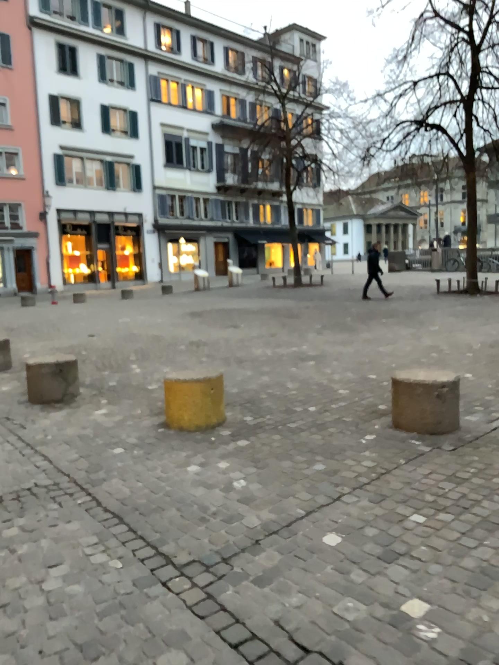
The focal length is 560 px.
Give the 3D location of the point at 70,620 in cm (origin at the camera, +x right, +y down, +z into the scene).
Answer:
(-68, 113, 212)

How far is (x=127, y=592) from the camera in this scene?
2.31 meters

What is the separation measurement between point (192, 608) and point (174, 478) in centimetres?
133

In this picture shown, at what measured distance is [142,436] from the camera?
170 inches

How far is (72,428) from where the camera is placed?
467 centimetres

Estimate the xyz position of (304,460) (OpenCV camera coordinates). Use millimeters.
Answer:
(369, 892, 3682)

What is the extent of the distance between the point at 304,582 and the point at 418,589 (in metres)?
0.46

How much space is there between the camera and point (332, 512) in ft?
9.62

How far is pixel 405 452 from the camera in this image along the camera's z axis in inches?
147

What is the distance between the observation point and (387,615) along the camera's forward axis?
6.86 feet

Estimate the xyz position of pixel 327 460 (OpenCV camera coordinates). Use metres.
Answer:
(0.52, 0.89, 3.66)

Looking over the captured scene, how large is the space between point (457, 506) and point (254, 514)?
1.06 m

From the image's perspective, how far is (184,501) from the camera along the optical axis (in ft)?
10.4

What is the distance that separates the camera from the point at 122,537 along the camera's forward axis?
278 centimetres

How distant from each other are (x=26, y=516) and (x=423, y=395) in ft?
8.97

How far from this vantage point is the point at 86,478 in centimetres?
359
